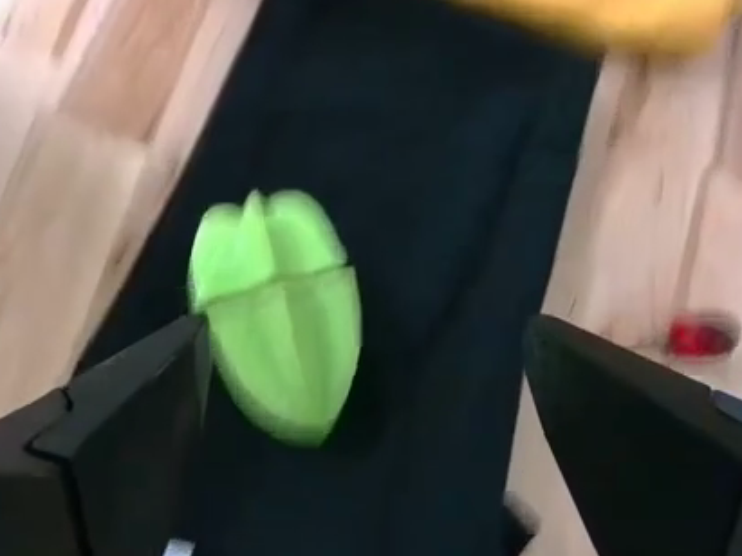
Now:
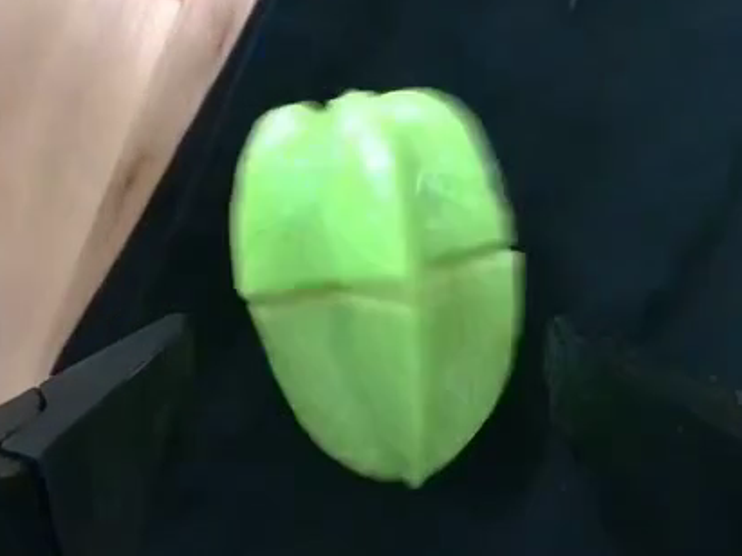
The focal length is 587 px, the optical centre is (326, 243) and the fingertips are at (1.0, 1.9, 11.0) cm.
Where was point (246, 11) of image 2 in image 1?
[187, 153]
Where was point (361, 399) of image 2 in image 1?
[274, 361]
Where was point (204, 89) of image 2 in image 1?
[166, 196]
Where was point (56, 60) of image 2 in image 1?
[75, 189]
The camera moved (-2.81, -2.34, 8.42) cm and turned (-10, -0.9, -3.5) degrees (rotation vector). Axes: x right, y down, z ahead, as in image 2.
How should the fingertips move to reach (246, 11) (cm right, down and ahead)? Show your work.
In image 1: (187, 153)
Lens distortion: small
Without the rotation = (187, 153) rotated by (10, 0.9, 3.5) degrees = (200, 36)
Parallax in x = 200 - 246 = -46 px
Pixels from centre = 200 - 326 = -126 px
Depth = (focal length × move right - pixels from centre × move ahead) / parallax = (587 × (-2.81) - (-126) × 8.42) / (-46) = (-1649.47 - (-1060.92)) / (-46) = -588.55 / (-46) = 12.8 cm
Right of the camera = (x - centre x) × depth / focal length = (246 - 326) × 12.8 / 587 = -1.7 cm
Down from the camera = (y - centre y) × depth / focal length = (11 - 243) × 12.8 / 587 = -5.1 cm
From the fingertips = (right, down, depth) - fingertips = (-1.7, -5.1, 12.8) - (1.0, 1.9, 11.0) = (-2.7, -7.0, 1.8) cm
Would the fingertips close on that exact spot? no
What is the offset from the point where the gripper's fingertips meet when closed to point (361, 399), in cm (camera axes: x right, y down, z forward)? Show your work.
In image 1: (274, 361)
Lens distortion: small
Without the rotation = (274, 361) rotated by (10, 0.9, 3.5) degrees = (280, 254)
Parallax in y = 254 - 399 = -145 px
Pixels from centre = 254 - 243 = 11 px
Depth = (focal length × move down - pixels from centre × move ahead) / parallax = (587 × (-2.34) - 11 × 8.42) / (-145) = (-1373.58 - 92.62) / (-145) = -1466.2 / (-145) = 10.1 cm
Right of the camera = (x - centre x) × depth / focal length = (361 - 326) × 10.1 / 587 = 0.6 cm
Down from the camera = (y - centre y) × depth / focal length = (399 - 243) × 10.1 / 587 = 2.7 cm
From the fingertips = (right, down, depth) - fingertips = (0.6, 2.7, 10.1) - (1.0, 1.9, 11.0) = (-0.4, 0.8, -0.9) cm
Would the fingertips close on that exact spot? yes
